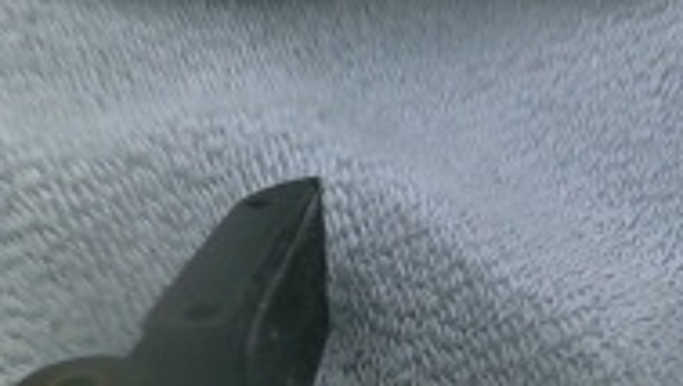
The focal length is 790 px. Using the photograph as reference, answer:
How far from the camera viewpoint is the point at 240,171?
11.9 cm

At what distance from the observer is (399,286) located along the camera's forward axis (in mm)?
96

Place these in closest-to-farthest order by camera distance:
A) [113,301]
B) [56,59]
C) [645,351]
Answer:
[645,351] → [113,301] → [56,59]

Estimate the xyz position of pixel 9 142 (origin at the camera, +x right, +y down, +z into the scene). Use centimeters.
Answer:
(-5.1, -0.8, 13.2)

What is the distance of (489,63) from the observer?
4.90 inches

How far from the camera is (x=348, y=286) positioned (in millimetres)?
99

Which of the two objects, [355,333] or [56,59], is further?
[56,59]

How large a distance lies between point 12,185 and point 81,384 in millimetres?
65

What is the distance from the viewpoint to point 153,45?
0.148 meters

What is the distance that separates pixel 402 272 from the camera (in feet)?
0.318

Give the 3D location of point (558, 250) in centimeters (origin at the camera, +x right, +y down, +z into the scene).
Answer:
(2.7, 0.7, 9.4)

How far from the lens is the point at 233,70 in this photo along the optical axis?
140 millimetres

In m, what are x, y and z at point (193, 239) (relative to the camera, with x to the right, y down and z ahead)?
(-0.020, 0.007, 0.115)

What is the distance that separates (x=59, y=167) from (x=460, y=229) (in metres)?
0.063

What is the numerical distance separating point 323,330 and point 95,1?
0.303 ft

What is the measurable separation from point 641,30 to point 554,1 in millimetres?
16

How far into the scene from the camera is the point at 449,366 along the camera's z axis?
3.57 inches

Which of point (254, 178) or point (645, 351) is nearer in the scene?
point (645, 351)

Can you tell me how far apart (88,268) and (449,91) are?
5.8 centimetres

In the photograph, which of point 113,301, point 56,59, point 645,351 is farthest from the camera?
point 56,59

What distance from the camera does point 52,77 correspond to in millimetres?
144
